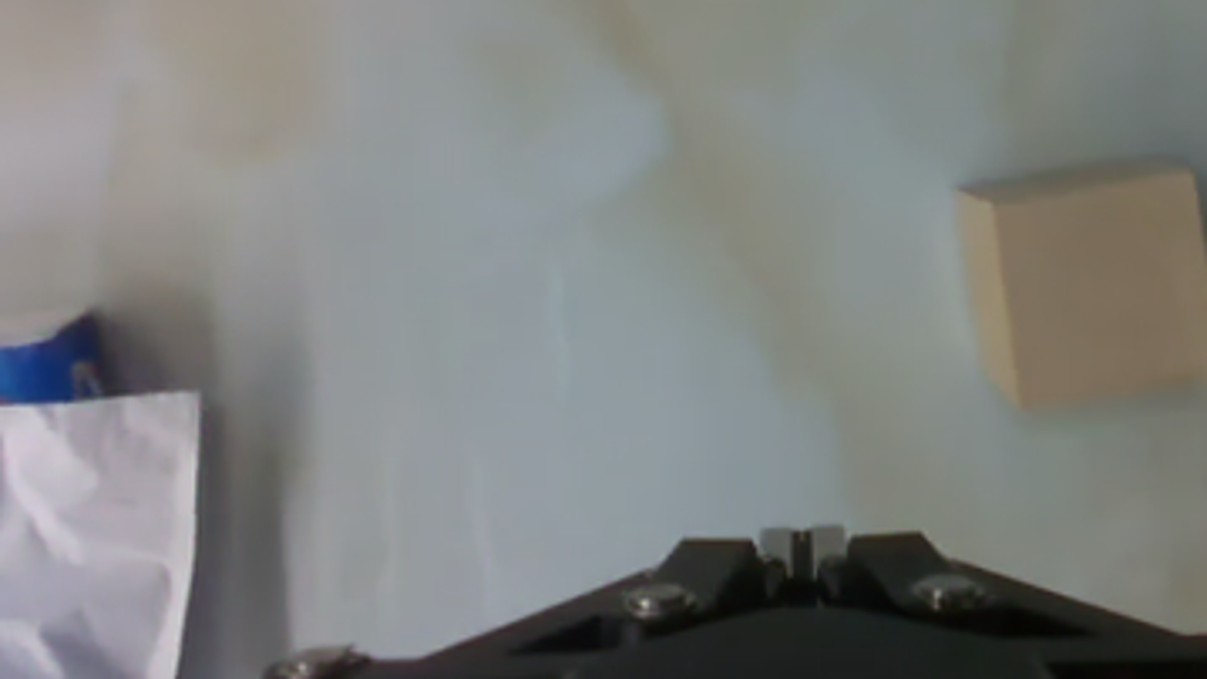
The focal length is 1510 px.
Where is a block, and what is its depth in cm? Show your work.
Position in the image: (1084, 250)
Edges: (1072, 174), (1108, 396)
Size in pixels = √((1108 − 1072)² + (396 − 174)²) = 225 px
Physical size ≈ 6.4 cm
Distance = focal length × physical size ÷ size in pixels = 1510 × 6.4 ÷ 225 = 43.0 cm
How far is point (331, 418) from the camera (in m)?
0.462
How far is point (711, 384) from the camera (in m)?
0.474
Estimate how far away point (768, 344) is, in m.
0.475
